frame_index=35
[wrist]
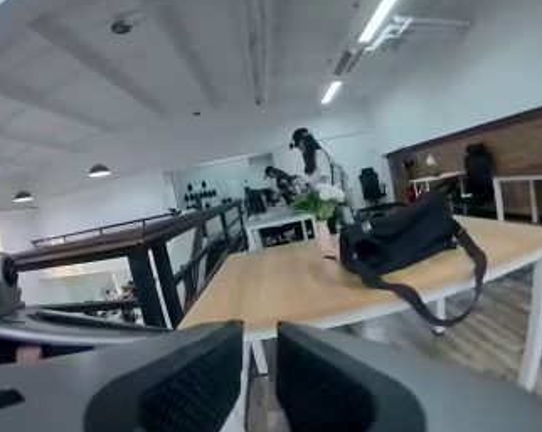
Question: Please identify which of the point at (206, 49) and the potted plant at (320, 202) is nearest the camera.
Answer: The potted plant at (320, 202)

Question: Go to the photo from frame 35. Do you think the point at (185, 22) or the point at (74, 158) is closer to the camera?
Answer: The point at (185, 22)

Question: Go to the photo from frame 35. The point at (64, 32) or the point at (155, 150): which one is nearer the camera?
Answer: The point at (64, 32)

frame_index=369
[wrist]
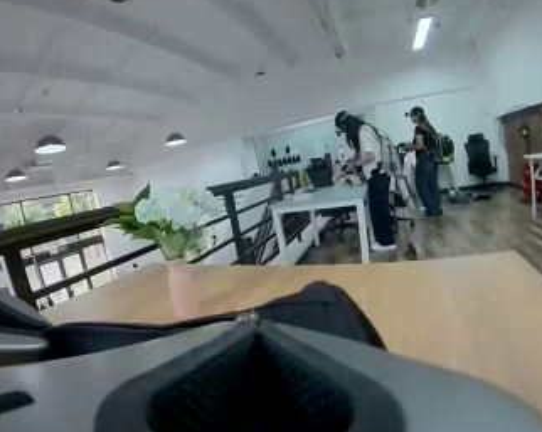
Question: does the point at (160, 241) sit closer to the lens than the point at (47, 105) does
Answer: Yes

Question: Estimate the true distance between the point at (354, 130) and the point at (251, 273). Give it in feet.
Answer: 6.8 ft

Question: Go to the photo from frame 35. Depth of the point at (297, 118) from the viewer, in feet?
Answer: 18.9 ft

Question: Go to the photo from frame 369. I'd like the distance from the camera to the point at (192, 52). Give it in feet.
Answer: 13.3 ft

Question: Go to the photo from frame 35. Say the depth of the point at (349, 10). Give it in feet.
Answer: 9.7 ft

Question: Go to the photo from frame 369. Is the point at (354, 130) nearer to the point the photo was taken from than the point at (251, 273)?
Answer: No

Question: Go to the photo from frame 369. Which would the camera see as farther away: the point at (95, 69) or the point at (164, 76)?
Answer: The point at (164, 76)

